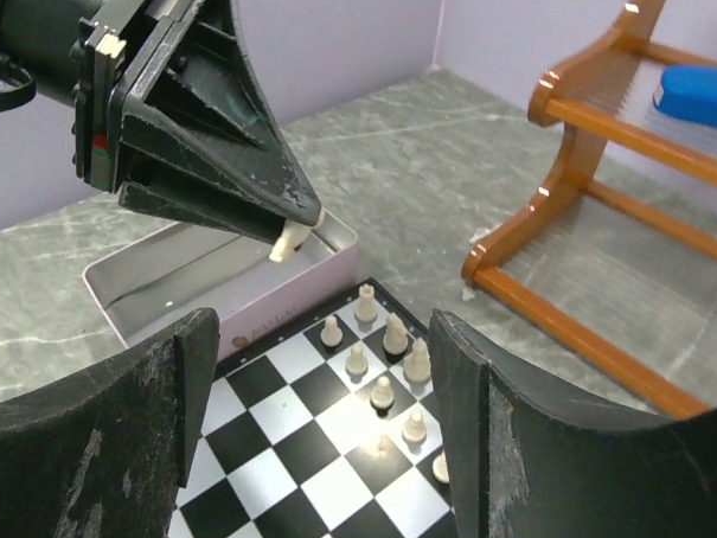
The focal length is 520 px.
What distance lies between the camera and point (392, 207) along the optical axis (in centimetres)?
51.2

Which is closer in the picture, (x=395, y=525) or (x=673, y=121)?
(x=395, y=525)

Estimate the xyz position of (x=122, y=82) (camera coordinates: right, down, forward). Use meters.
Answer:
(-0.080, -0.063, 0.169)

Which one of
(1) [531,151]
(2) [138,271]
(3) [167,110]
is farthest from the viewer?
(1) [531,151]

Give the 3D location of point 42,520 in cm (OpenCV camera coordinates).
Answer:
(-4.0, 3.1, 6.3)

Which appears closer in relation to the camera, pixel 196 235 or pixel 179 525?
pixel 179 525

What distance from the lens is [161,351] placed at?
4.13 inches

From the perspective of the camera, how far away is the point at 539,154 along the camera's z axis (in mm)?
576

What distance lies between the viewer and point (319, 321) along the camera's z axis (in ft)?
1.288

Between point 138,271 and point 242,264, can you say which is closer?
point 138,271

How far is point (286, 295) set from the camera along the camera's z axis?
381mm

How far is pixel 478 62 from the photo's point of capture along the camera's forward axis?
0.685m

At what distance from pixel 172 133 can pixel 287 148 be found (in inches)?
2.04

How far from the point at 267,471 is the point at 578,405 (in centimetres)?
27.2

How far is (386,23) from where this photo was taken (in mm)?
655

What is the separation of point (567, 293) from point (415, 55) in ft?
1.451

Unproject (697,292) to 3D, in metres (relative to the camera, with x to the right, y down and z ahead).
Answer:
(0.282, 0.019, 0.435)

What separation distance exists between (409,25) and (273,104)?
0.724 ft

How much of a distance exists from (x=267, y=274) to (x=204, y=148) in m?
0.264

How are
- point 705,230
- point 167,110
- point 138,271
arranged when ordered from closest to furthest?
point 167,110, point 138,271, point 705,230

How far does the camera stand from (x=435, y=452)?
32.4cm

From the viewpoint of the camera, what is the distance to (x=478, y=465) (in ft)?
0.320

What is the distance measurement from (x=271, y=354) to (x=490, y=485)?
0.296 meters
